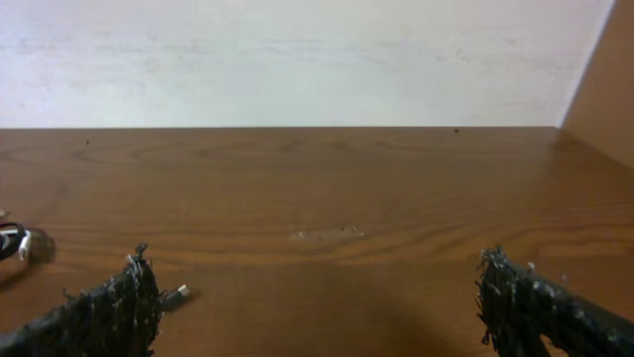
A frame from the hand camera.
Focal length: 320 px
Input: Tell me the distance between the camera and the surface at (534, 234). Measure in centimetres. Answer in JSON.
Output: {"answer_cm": 36.0}
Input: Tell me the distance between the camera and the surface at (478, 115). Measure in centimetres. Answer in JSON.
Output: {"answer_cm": 61.7}
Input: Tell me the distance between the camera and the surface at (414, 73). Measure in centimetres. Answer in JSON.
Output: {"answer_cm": 57.0}
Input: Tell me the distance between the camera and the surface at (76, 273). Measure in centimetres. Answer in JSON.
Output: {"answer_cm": 31.1}
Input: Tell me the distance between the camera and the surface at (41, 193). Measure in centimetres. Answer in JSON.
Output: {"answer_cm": 42.6}
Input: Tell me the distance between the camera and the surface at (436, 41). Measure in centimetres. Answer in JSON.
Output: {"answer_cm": 54.5}
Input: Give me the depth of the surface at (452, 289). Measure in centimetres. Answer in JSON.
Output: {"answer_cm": 29.7}
